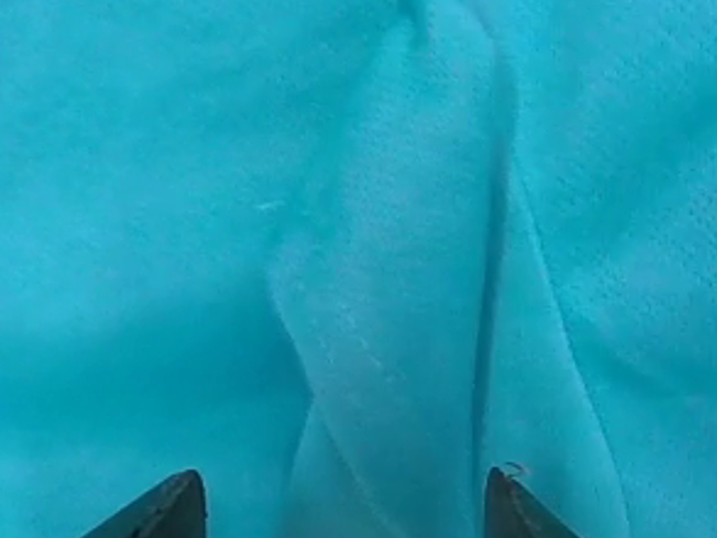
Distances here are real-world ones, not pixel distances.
<question>What's the as-the-crow-flies distance from the point at (378, 209) to the point at (72, 280)? No need to be exact. Write numbers in words.</question>
<answer>six centimetres</answer>
<question>Which of the point at (299, 397) and the point at (500, 3) is at the greater distance from the camera?</question>
<answer>the point at (299, 397)</answer>
<question>The point at (72, 280): more than 40 centimetres from the lens or not?</question>
<answer>no</answer>
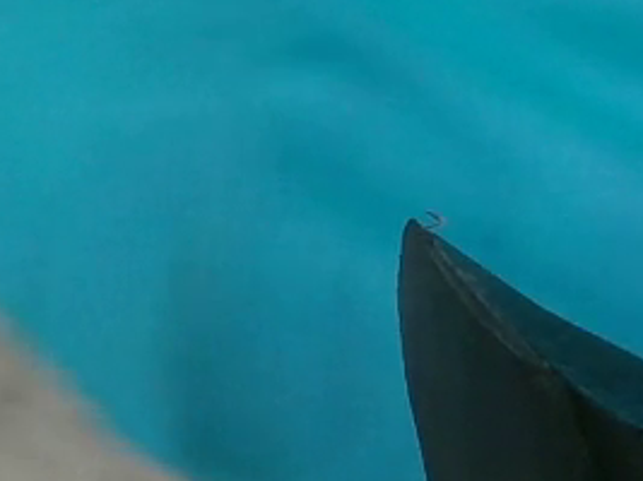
<question>What's the as-the-crow-flies distance from the point at (432, 306) to the point at (246, 340)? No need to be exact. Write numbers in words.</question>
<answer>eleven centimetres</answer>
<question>Which of the point at (579, 455) and the point at (514, 42) is at the greater distance from the camera?</question>
<answer>the point at (514, 42)</answer>
<question>The point at (432, 306): more than 30 centimetres from the lens or not?</question>
<answer>no</answer>
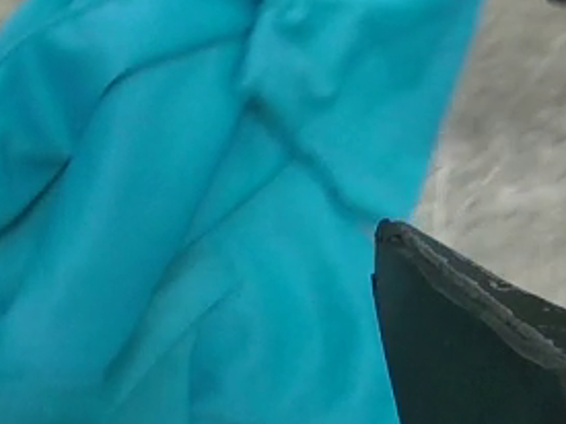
<question>What's the as-the-crow-flies distance from the point at (492, 140) to the point at (494, 320)? No need to be exact. Write numbers in words.</question>
<answer>thirty-eight centimetres</answer>
<question>Which of the point at (237, 276) and the point at (492, 140) is at the greater distance from the camera?</question>
<answer>the point at (492, 140)</answer>
<question>The point at (515, 283): more than 86 centimetres from the lens or not?</question>
<answer>no</answer>
